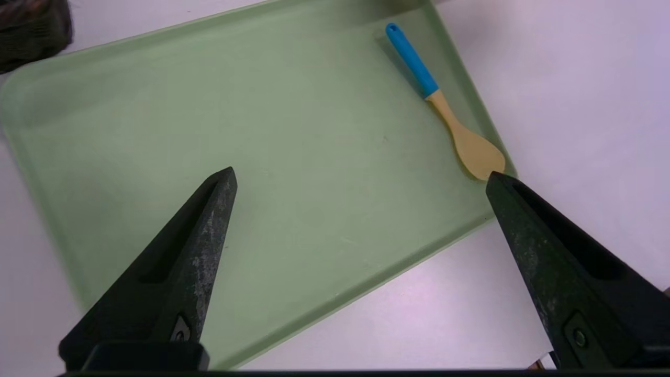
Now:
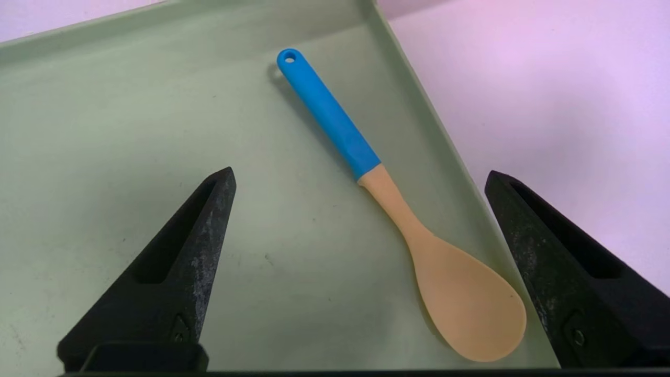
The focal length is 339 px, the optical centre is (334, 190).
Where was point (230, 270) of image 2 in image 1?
[367, 142]
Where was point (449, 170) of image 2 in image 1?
[468, 95]
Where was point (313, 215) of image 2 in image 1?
[404, 116]
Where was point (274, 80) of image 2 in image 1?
[376, 39]
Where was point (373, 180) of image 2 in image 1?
[435, 97]
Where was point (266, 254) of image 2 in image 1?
[383, 135]
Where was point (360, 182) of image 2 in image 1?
[427, 99]
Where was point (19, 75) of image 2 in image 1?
[231, 29]
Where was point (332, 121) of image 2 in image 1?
[416, 65]
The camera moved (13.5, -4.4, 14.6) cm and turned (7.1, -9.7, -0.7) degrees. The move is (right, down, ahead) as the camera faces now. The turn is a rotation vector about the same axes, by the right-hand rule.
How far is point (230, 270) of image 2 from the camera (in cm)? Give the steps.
Same point in image 1: (367, 142)
Lens distortion: small
With the camera's turn undone = (367, 142) rotated by (-7.1, 9.7, 0.7) degrees = (426, 184)
Parallax in x = 426 − 230 = 196 px
Pixels from centre = 426 − 334 = 92 px
Depth = (focal length × move right − pixels from centre × move ahead) / parallax = (339 × 13.5 − 92 × 14.6) / 196 = (4576.5 − 1343.2) / 196 = 3233.3 / 196 = 16.5 cm
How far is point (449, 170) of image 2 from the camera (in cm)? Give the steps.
Same point in image 1: (468, 95)
Lens distortion: small
With the camera's turn undone = (468, 95) rotated by (-7.1, 9.7, 0.7) degrees = (536, 135)
Parallax in x = 536 − 449 = 87 px
Pixels from centre = 536 − 334 = 202 px
Depth = (focal length × move right − pixels from centre × move ahead) / parallax = (339 × 13.5 − 202 × 14.6) / 87 = (4576.5 − 2949.2) / 87 = 1627.3 / 87 = 18.7 cm
